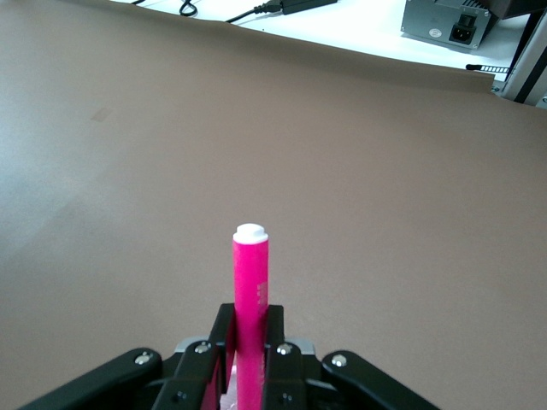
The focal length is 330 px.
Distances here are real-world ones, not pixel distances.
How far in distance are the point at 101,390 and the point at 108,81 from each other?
574mm

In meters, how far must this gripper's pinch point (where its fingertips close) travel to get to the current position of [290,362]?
0.06

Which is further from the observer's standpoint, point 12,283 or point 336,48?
point 336,48

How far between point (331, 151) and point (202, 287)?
0.22m

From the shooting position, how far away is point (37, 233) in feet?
1.26

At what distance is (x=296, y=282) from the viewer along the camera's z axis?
316 millimetres

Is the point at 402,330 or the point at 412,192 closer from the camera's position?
the point at 402,330

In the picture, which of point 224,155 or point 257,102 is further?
point 257,102

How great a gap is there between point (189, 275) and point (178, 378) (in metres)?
0.24

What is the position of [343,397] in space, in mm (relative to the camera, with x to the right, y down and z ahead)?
(21, 60, 103)

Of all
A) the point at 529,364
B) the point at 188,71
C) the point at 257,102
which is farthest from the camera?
the point at 188,71

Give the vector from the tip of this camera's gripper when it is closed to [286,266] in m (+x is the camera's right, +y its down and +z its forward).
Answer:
(0.022, -0.001, 0.162)

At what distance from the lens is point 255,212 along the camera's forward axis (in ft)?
1.21

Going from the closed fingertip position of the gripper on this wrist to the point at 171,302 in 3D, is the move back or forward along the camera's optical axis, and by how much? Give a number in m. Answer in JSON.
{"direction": "forward", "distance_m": 0.154}

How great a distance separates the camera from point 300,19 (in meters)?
0.60

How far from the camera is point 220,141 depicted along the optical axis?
437mm

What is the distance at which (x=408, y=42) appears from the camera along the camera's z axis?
521 millimetres

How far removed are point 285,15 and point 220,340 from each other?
2.088 ft

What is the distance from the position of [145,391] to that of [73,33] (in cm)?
78.9

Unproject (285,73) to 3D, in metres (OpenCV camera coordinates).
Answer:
(0.014, -0.203, 0.505)

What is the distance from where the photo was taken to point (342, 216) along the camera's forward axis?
1.151 ft

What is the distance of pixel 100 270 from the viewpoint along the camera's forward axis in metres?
0.35

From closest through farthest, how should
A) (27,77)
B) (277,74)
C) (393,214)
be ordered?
1. (393,214)
2. (277,74)
3. (27,77)

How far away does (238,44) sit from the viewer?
56.8 centimetres

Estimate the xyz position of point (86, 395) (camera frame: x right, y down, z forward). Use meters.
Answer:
(-0.054, 0.054, 0.094)

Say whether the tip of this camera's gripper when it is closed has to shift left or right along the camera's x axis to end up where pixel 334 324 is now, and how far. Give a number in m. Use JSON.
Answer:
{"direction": "right", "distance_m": 0.063}

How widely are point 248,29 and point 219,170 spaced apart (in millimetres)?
333
